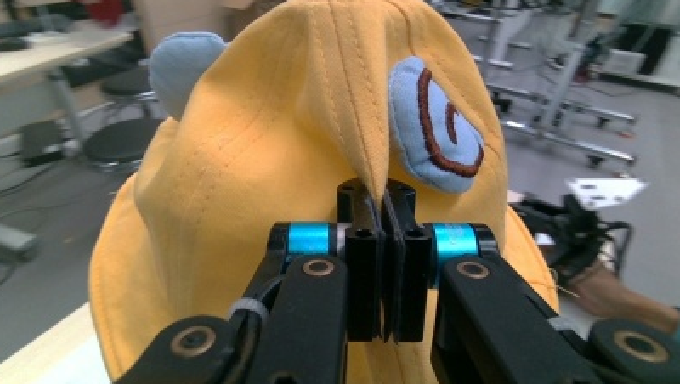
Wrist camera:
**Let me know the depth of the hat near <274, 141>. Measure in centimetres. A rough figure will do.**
Maybe 14 centimetres.

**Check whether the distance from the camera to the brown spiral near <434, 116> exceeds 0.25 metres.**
nope

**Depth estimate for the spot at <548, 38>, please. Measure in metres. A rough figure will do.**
Maybe 3.14 metres.

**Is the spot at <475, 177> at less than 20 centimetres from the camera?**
yep

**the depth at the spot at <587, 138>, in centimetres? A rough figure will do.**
Approximately 225 centimetres.

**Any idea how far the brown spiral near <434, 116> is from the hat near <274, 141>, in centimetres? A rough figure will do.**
That's roughly 6 centimetres.

